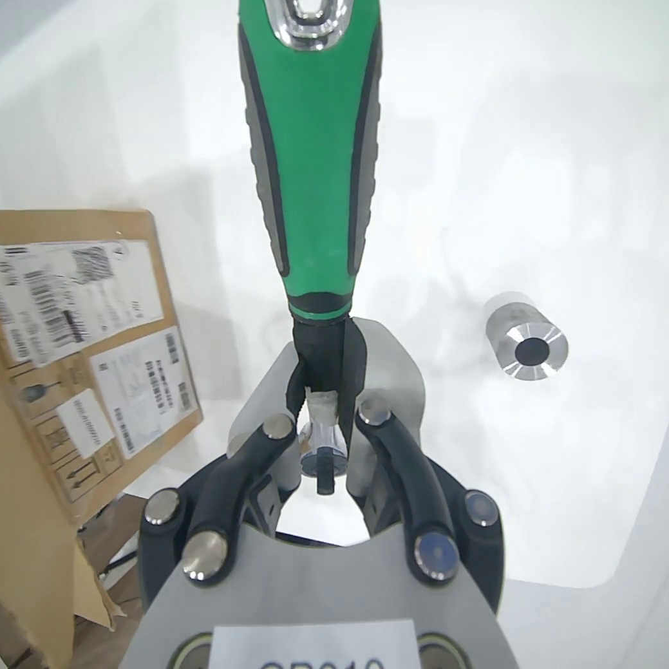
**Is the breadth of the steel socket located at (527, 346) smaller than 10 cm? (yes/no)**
yes

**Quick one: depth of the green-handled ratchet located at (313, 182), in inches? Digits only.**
2.7

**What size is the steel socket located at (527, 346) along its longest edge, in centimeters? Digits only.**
5.6

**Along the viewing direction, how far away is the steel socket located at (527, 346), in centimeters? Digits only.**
18.4

